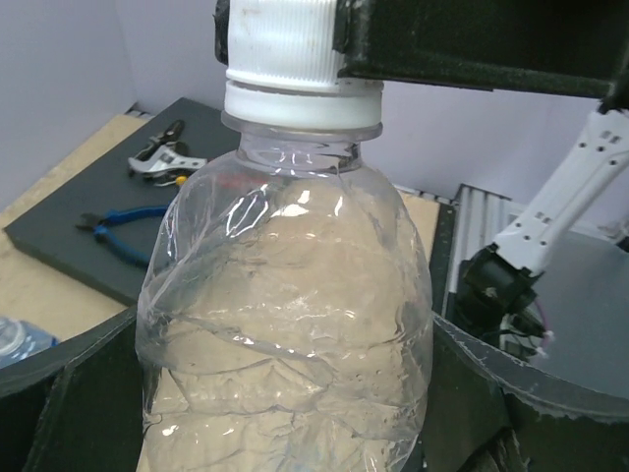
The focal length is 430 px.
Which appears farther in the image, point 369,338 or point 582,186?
point 582,186

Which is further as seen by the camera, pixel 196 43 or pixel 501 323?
pixel 196 43

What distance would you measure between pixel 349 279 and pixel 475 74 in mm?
50

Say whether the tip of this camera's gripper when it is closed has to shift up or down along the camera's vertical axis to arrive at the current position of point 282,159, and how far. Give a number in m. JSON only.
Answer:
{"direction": "up", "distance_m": 0.042}

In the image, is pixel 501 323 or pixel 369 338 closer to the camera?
pixel 369 338

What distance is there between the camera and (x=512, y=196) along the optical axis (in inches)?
32.52

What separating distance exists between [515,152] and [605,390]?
1.327ft

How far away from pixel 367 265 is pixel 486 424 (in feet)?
0.133

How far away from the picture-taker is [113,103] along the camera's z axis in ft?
2.904

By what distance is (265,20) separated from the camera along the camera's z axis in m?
0.075

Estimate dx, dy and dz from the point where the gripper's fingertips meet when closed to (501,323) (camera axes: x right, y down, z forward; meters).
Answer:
(0.278, 0.100, 0.462)

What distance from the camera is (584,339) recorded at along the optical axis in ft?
2.089

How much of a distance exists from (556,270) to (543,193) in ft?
0.946

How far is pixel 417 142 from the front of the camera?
2.652ft

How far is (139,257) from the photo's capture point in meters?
0.592

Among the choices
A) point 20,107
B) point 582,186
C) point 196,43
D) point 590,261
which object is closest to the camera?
point 582,186

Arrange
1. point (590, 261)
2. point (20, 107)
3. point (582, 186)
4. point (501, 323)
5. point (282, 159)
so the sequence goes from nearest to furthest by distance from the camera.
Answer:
point (282, 159)
point (582, 186)
point (501, 323)
point (20, 107)
point (590, 261)

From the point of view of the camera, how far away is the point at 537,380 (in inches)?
3.19

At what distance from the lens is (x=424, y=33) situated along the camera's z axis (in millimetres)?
72

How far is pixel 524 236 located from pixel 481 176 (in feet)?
1.085

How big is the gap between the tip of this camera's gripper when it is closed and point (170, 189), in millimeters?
608

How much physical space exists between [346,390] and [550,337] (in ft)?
2.103

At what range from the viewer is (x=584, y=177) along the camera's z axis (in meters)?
0.464

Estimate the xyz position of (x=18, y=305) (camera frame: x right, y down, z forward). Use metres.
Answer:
(-0.420, 0.098, 0.587)

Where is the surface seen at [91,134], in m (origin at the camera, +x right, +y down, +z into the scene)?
(-0.454, -0.207, 0.851)

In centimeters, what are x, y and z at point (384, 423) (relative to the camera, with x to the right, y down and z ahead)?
(1.8, 4.7, 10.7)

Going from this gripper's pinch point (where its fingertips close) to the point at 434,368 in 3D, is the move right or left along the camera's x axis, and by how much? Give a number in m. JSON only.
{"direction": "right", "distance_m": 0.041}
